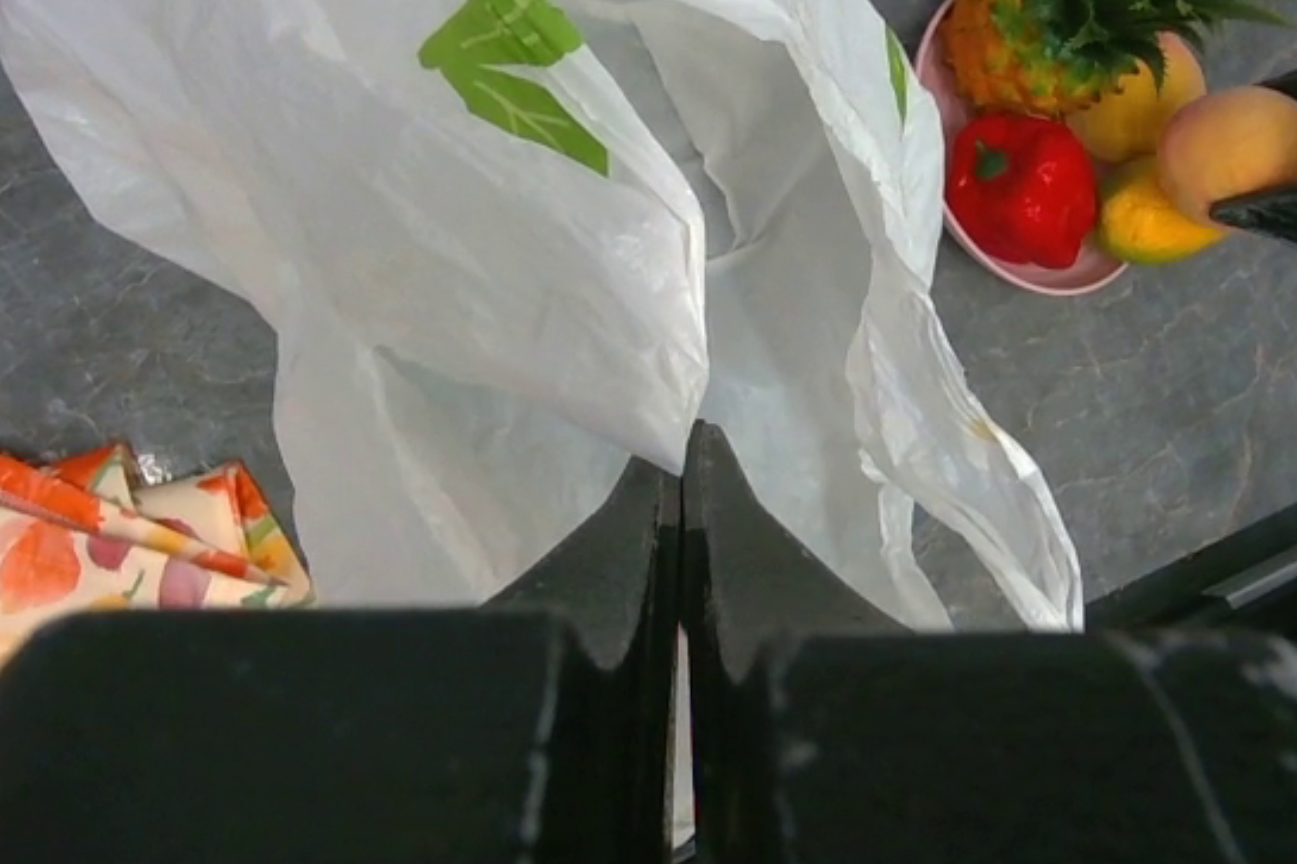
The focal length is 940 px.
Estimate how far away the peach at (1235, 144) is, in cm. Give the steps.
Actual size: about 5.4 cm
Edge pixels: (1213, 93), (1255, 191)
Size in pixels = sqrt((1255 - 1213)^2 + (191 - 93)^2) = 107 px
Depth = focal length * actual size / size in pixels = 940 * 5.4 / 107 = 47.4 cm
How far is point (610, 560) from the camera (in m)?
0.092
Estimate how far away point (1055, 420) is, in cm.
57.7
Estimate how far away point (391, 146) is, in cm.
15.5
